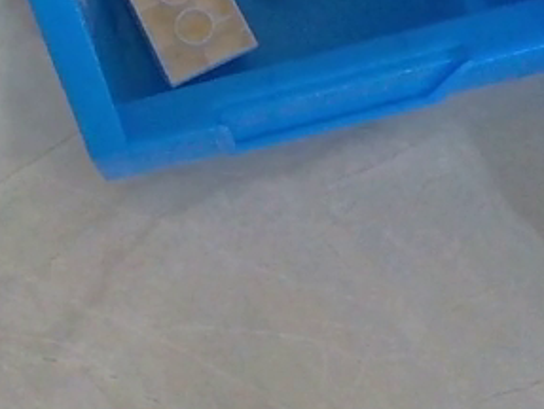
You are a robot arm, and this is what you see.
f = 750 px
nearest to cam (pixel (x=241, y=398)|pixel (x=414, y=57)): Pixel (x=414, y=57)
depth of pixel (x=181, y=358): 257 mm
point-to-point distance pixel (x=421, y=281)–pixel (x=241, y=398): 74 mm
est. distance pixel (x=514, y=95) to pixel (x=414, y=57): 74 mm
depth of pixel (x=431, y=222): 271 mm
viewer distance to pixel (x=514, y=95): 281 mm
